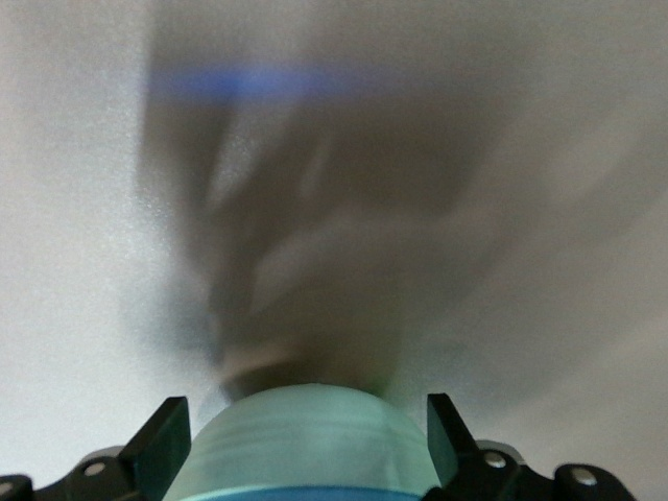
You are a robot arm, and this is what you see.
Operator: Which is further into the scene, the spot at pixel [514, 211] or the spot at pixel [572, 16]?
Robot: spot at pixel [514, 211]
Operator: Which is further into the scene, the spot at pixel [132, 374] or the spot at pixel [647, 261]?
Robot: spot at pixel [132, 374]
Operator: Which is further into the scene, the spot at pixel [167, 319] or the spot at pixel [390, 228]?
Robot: spot at pixel [167, 319]
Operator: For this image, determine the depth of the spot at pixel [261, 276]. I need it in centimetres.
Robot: 14.2
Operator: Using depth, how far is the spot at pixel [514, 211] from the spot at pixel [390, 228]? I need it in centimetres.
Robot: 4.0
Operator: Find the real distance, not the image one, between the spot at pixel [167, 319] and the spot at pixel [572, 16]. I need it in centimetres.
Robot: 15.9
